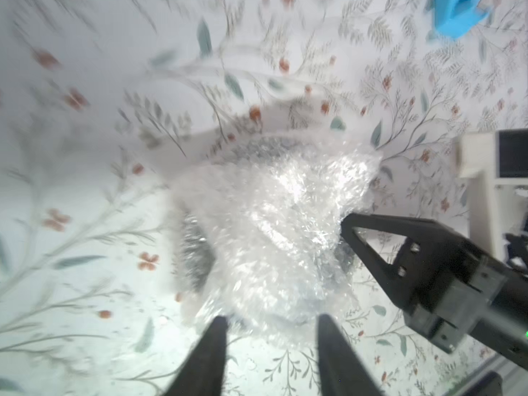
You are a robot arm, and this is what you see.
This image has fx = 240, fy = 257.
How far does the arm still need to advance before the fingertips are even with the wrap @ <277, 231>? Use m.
about 0.080 metres
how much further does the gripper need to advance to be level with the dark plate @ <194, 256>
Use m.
about 0.077 metres
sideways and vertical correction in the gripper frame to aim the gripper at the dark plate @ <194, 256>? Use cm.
left 6.4 centimetres; down 3.2 centimetres
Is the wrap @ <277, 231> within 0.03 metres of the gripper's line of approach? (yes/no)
yes
